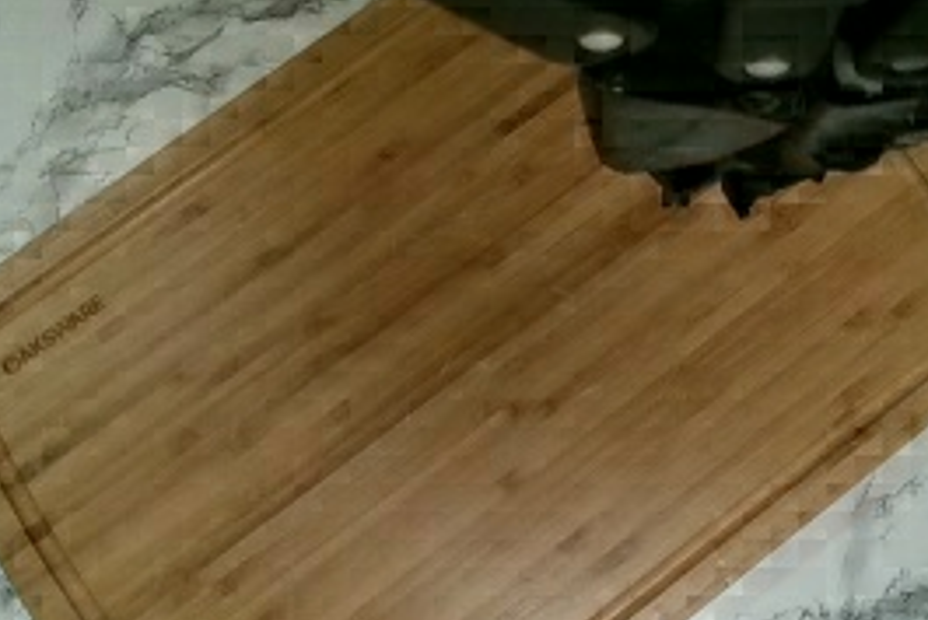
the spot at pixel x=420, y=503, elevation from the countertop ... 0.016 metres
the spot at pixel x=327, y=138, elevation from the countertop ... 0.018 metres
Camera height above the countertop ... 0.462 metres
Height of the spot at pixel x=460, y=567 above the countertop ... 0.015 metres
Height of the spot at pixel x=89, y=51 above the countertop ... 0.000 metres
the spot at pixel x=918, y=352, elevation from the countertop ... 0.018 metres
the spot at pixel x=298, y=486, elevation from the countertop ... 0.015 metres
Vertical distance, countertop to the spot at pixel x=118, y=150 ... 0.000 metres
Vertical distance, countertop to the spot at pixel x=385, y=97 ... 0.018 metres
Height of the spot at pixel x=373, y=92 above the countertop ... 0.018 metres
